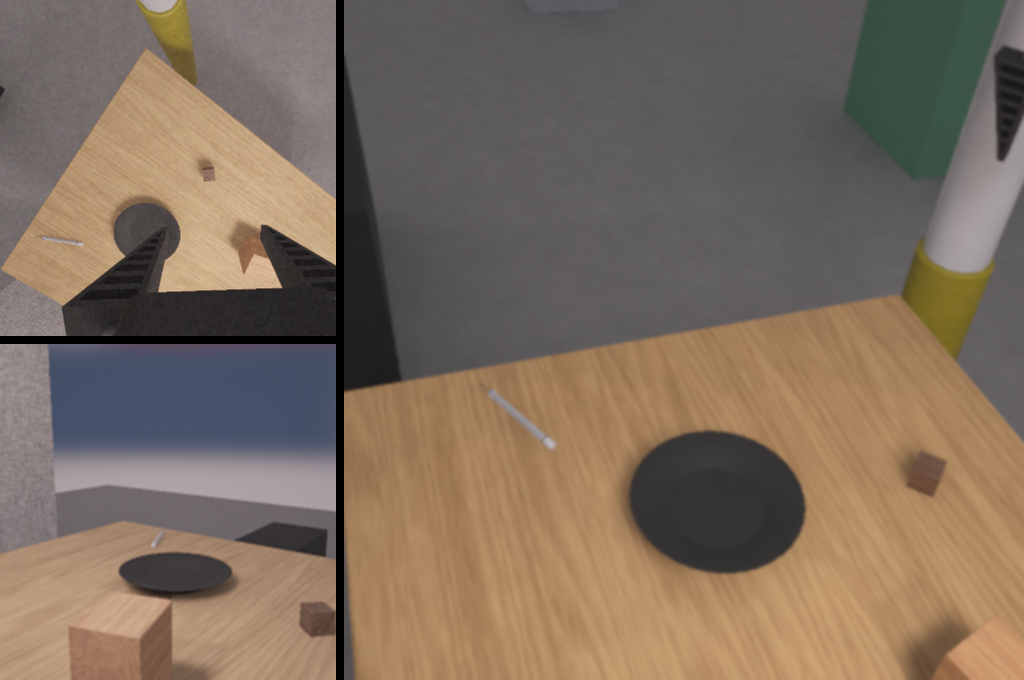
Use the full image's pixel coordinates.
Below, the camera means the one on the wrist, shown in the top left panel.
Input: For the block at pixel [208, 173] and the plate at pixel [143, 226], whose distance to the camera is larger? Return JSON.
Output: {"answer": "plate"}
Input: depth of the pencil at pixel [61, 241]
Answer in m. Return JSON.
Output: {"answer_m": 0.515}
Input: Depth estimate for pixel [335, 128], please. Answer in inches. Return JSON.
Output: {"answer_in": 39.8}
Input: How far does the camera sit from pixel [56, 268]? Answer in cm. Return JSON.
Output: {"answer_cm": 54.2}
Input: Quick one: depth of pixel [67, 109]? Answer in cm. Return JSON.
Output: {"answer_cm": 126.3}
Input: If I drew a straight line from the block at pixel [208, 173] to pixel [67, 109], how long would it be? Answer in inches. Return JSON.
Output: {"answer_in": 43.7}
